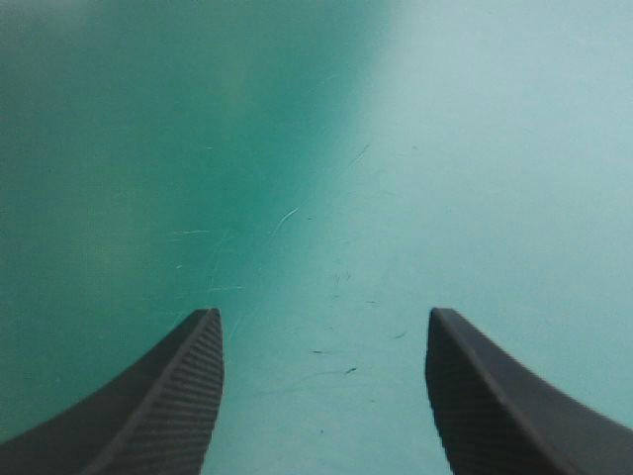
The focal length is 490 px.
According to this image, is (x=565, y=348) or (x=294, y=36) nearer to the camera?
(x=565, y=348)

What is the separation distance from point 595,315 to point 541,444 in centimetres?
24.5

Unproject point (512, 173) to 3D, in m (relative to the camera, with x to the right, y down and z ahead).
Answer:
(0.140, -0.029, 0.350)

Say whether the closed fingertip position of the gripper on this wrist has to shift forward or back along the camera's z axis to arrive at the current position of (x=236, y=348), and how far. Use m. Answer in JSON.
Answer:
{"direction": "forward", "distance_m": 0.127}

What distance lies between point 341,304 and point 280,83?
0.215 metres

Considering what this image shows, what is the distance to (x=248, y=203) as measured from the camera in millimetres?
316

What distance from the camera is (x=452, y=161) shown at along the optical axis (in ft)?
1.162

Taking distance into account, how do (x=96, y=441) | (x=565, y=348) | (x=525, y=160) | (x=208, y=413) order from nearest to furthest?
(x=96, y=441)
(x=208, y=413)
(x=565, y=348)
(x=525, y=160)

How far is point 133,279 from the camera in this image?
272 millimetres

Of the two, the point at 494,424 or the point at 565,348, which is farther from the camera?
the point at 565,348

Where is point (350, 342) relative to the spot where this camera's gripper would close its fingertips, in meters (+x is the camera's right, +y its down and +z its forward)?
(0.017, 0.035, 0.132)

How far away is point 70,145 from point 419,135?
251 mm

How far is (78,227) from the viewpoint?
294 millimetres

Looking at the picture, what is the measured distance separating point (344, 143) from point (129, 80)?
0.185m

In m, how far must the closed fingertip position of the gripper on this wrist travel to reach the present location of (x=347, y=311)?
0.147

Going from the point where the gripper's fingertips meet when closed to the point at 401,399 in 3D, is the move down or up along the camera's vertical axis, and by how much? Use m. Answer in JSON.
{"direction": "down", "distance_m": 0.057}

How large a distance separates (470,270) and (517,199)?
0.248 feet

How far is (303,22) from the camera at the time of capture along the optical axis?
480mm

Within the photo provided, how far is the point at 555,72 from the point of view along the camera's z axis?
444 mm

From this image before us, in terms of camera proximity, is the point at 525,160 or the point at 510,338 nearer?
the point at 510,338

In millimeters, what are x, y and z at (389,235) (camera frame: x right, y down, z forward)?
(46, 13, 305)

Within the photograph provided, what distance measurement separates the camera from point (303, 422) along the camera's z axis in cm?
22.7

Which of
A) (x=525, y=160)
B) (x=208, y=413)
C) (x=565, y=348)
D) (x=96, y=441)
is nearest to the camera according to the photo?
(x=96, y=441)

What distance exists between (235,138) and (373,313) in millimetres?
169

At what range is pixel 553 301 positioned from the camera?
0.916 ft

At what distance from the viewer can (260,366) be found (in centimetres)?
24.3

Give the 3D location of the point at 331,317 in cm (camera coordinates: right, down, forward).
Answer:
(0.9, 5.5, 26.4)
